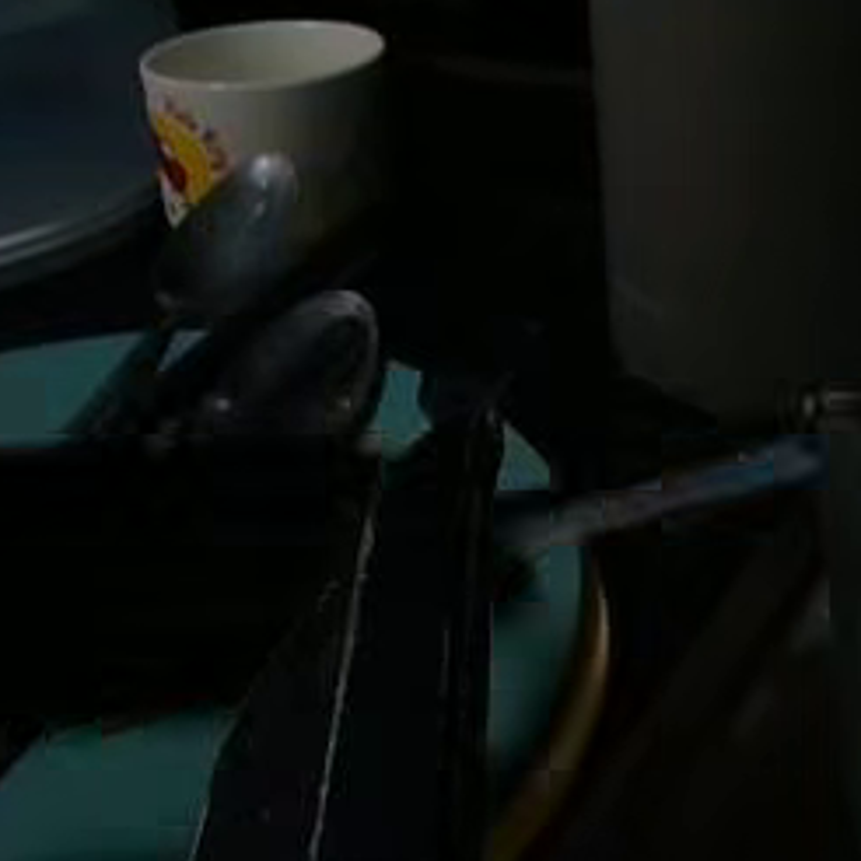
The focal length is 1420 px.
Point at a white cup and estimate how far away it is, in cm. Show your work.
Pixel: (250, 89)
Edge pixels: (155, 131), (379, 131)
Span in the image = 379 − 155 = 224 px
Physical span ≈ 7.8 cm
Depth = focal length × physical span ÷ span in the image = 1420 × 7.8 ÷ 224 = 49.4 cm
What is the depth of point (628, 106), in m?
0.409
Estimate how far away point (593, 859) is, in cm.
29.3
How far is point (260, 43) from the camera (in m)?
0.538
